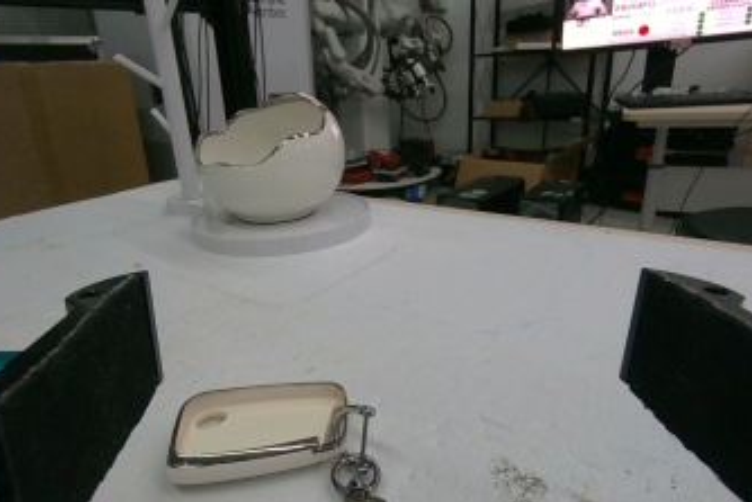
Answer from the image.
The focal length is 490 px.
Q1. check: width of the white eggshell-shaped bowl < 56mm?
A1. no

